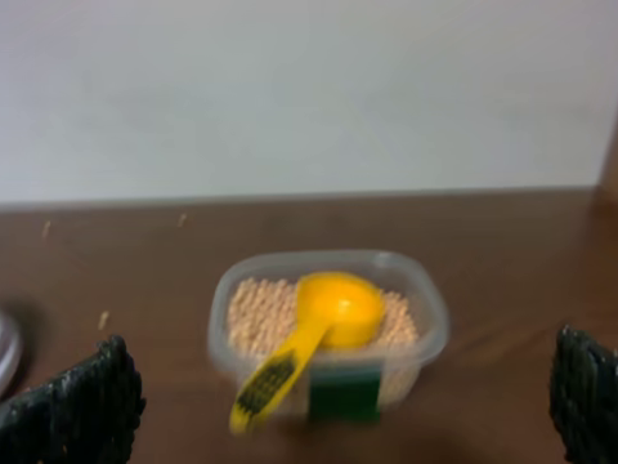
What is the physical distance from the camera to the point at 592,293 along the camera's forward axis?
417mm

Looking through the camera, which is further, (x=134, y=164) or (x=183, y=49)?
(x=134, y=164)

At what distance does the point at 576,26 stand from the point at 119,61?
0.617m

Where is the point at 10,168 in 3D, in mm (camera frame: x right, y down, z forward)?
(-391, -84, 570)

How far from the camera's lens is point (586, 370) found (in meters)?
0.080

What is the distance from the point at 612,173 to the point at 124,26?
2.445 feet

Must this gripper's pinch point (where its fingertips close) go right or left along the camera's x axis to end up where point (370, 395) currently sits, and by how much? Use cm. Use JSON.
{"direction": "right", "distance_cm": 3.5}

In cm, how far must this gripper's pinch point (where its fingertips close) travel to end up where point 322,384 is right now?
17.3

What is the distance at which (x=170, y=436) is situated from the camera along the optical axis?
27.9 centimetres

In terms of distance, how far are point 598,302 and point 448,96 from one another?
33.6 centimetres

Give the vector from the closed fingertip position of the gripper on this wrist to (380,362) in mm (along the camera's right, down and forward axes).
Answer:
(37, 42, 149)

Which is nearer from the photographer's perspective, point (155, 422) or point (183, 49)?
point (155, 422)

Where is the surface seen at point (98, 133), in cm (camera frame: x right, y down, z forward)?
(-27.4, -12.9, 56.1)

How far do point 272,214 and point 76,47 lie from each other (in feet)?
1.014

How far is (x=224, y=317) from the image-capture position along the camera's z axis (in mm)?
279

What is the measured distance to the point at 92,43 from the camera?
1.687 ft

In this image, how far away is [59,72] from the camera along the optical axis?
52.5 cm

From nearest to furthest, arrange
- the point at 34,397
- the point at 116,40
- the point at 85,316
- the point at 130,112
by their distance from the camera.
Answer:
the point at 34,397 → the point at 85,316 → the point at 116,40 → the point at 130,112

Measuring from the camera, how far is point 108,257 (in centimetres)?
47.6

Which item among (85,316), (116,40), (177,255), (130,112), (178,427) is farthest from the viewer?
(130,112)

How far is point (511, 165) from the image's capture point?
646 mm

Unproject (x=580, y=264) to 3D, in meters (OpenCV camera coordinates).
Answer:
(0.316, 0.038, 0.465)

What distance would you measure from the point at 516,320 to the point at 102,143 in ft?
1.779

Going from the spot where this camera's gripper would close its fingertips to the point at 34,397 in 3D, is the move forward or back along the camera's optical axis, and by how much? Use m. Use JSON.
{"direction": "back", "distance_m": 0.021}

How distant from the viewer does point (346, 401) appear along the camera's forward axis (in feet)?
0.895

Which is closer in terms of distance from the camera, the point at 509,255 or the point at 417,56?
the point at 509,255

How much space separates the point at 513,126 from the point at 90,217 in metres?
0.616
